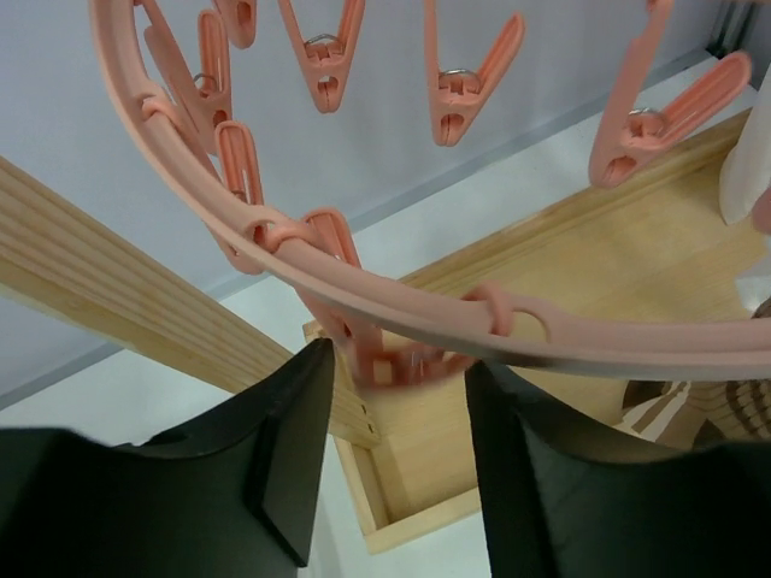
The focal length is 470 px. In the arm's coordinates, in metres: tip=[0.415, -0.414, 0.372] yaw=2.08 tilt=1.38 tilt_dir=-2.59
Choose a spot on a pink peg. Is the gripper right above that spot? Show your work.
Pink peg: pixel (383, 359)
Spot straight below the gripper: (394, 350)
Error right in the picture ≈ 0.000 m
Error up in the picture ≈ -0.008 m
Picture right, in the arm's axes = (cos(yaw), sin(yaw)) = (cos(2.08), sin(2.08)) = (-0.487, 0.873)
Picture up, in the arm's axes = (-sin(yaw), cos(yaw)) = (-0.873, -0.487)
Move = error right × picture right + error up × picture up = 0.000 × (-0.487, 0.873) + (-0.008) × (-0.873, -0.487) = (0.007, 0.004) m
New position = tip + move = (0.415, -0.414) + (0.007, 0.004) = (0.422, -0.410) m
Length of the move = √(0.007² + 0.004²) = 0.008 m
Lined up (within 0.02 m)? 0.008 < 0.02, so yes
